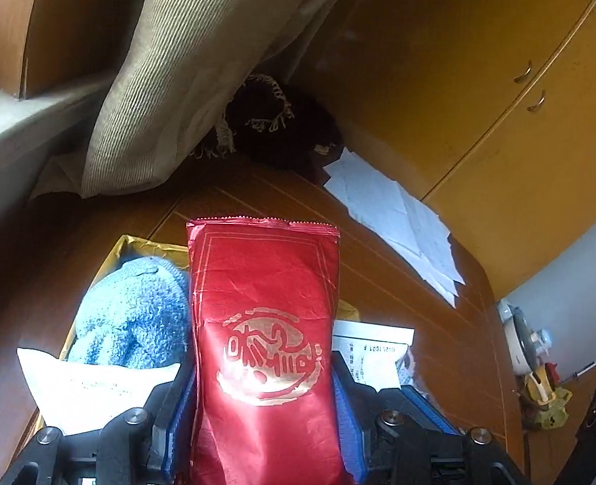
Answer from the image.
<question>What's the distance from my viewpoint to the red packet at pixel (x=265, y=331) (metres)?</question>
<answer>0.106 m</answer>
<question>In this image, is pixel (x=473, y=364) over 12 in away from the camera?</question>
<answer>yes</answer>
